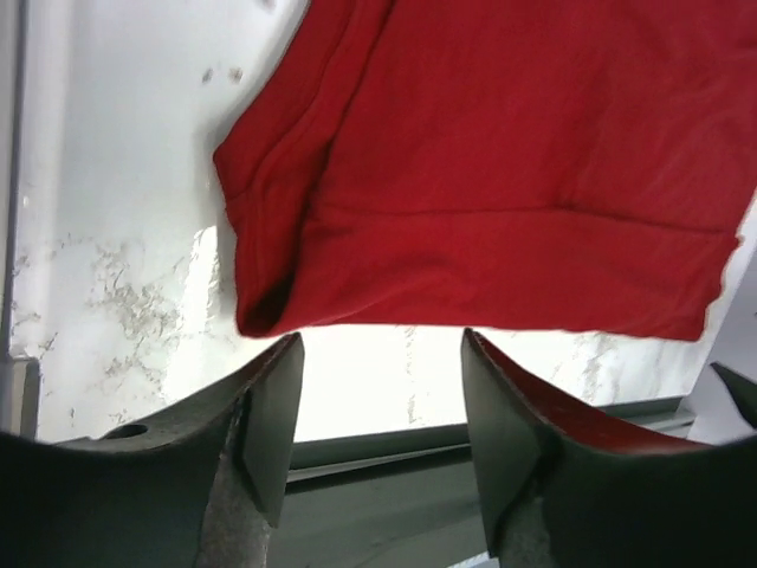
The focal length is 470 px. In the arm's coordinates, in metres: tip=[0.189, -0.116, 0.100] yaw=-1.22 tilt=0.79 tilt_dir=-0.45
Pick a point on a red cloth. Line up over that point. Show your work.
Red cloth: at (513, 165)
Spot straight below the gripper: (271, 272)
Offset right in the image ≈ 0.165 m
Offset up in the image ≈ 0.038 m
Image right, in the arm's axes = (cos(yaw), sin(yaw)) = (cos(-1.22), sin(-1.22)) = (0.344, -0.939)
Image up, in the arm's axes = (-sin(yaw), cos(yaw)) = (0.939, 0.344)
Move = offset right · image right + offset up · image up = 0.165 · (0.344, -0.939) + 0.038 · (0.939, 0.344) = (0.092, -0.142) m
Target = tip + move = (0.189, -0.116) + (0.092, -0.142) = (0.281, -0.258) m
Distance to move = √(0.092² + (-0.142)²) = 0.169 m
Already lined up (within 0.02 m)? 0.169 ≥ 0.02, so no
